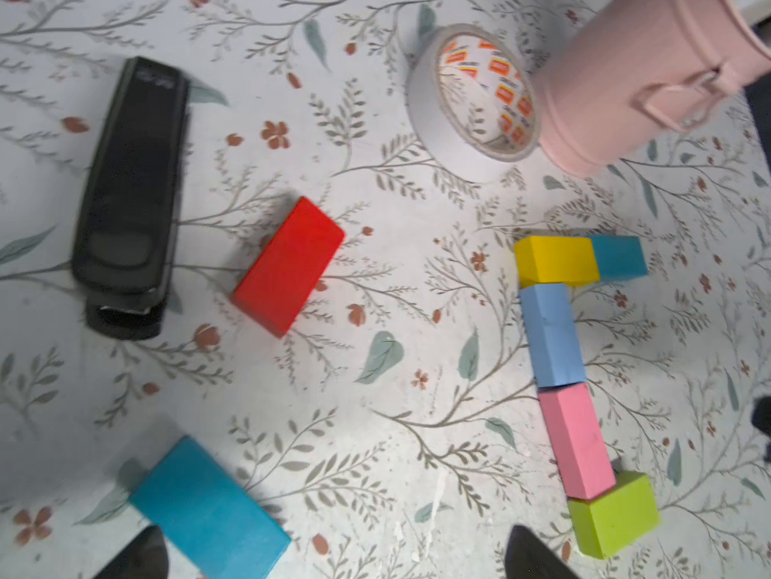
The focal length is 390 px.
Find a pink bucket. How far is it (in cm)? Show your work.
Location: (669, 51)
Endpoints: (601, 10), (688, 130)
Span in the image = √((688 − 601)² + (130 − 10)²) = 148 px
Physical span ≈ 9.2 cm
Depth = focal length × physical span / span in the image = 390 × 9.2 / 148 = 24.2 cm
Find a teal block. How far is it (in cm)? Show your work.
Location: (216, 524)
Endpoints: (156, 465), (267, 574)
Span in the image = √((267 − 156)² + (574 − 465)²) = 156 px
Physical span ≈ 5.9 cm
Depth = focal length × physical span / span in the image = 390 × 5.9 / 156 = 14.8 cm
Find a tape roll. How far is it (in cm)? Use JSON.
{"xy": [470, 95], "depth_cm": 28.2}
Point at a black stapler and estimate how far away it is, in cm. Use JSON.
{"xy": [130, 202], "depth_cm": 13.3}
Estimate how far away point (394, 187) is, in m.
0.238
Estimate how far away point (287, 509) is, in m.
0.177
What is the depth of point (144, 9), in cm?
19.7
